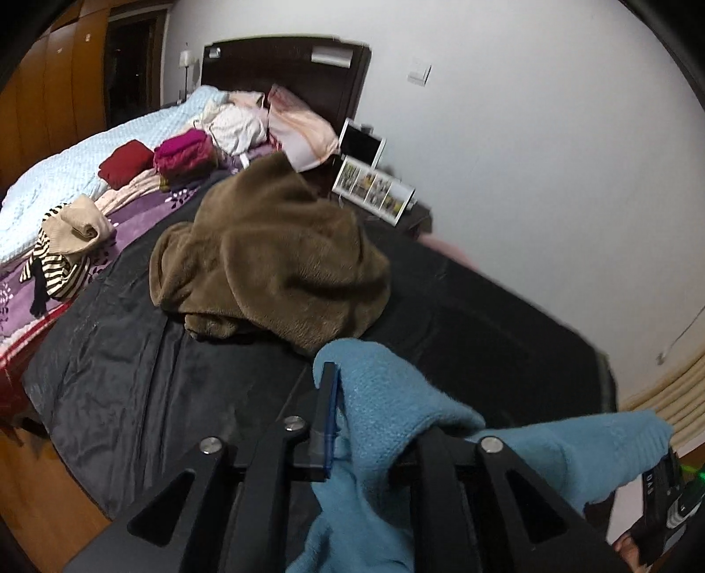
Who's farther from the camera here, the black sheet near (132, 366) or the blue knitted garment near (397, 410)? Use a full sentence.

Of the black sheet near (132, 366) and the blue knitted garment near (397, 410), the camera is farther from the black sheet.

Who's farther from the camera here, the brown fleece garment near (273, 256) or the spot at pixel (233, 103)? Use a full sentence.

Of the brown fleece garment near (273, 256) and the spot at pixel (233, 103), the camera is farther from the spot at pixel (233, 103).

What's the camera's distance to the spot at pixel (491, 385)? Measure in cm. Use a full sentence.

Along the camera's viewing axis, the spot at pixel (491, 385) is 38.4 cm out.

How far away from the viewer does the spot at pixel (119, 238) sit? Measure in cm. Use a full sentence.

The range from the camera to the spot at pixel (119, 238) is 68.8 cm.

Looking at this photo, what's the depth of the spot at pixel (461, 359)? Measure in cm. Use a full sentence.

The z-distance from the camera to the spot at pixel (461, 359) is 40.5 cm.

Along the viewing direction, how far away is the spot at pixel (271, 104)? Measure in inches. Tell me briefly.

The spot at pixel (271, 104) sits 45.3 in from the camera.

